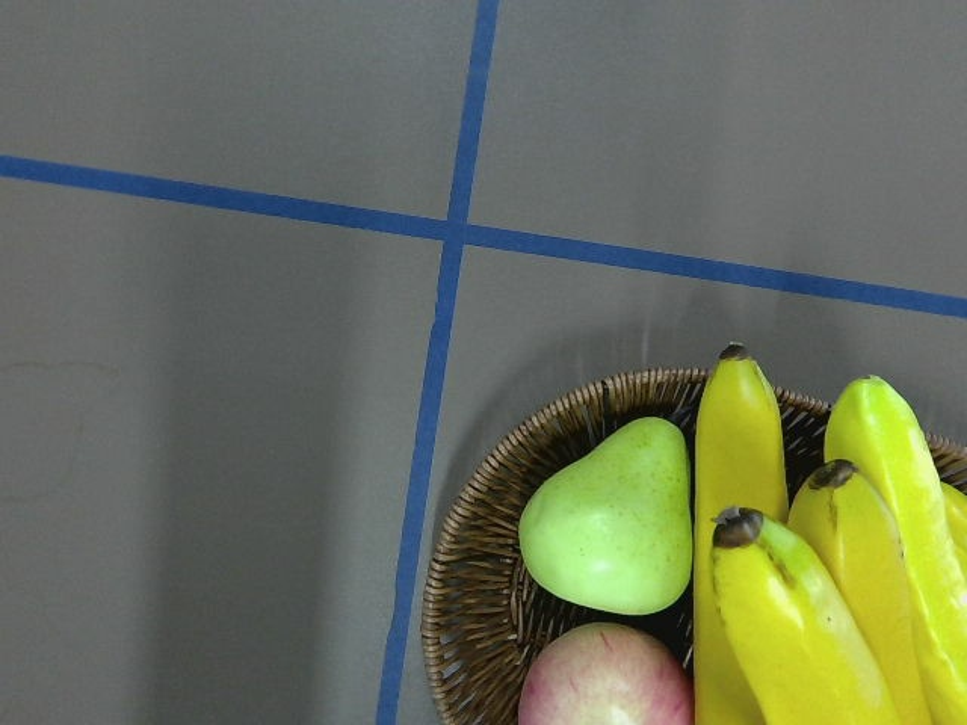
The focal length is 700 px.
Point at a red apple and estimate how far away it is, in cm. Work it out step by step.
Position in the image: (606, 672)
Edges: (528, 673), (685, 673)
Apparent span = 685 - 528 = 157 px
Actual span: about 6.8 cm
Distance = focal length * actual span / apparent span = 700 * 6.8 / 157 = 30.3 cm
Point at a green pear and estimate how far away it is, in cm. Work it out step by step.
Position in the image: (606, 527)
Edges: (605, 440), (605, 609)
Apparent span = 609 - 440 = 169 px
Actual span: about 7.2 cm
Distance = focal length * actual span / apparent span = 700 * 7.2 / 169 = 29.8 cm
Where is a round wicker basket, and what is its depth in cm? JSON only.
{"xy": [488, 618], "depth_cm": 34.4}
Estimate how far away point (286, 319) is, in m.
0.347
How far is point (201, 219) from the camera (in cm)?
34.2
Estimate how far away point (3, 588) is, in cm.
34.7
